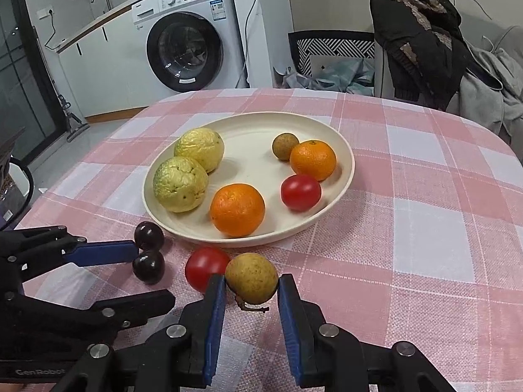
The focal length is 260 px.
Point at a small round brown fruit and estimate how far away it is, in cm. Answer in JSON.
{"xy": [251, 277], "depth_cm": 11.3}
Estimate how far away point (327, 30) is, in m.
1.200
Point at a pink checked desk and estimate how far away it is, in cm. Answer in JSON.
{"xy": [448, 224], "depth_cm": 16.9}
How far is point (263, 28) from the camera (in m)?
0.926
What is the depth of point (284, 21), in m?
1.120
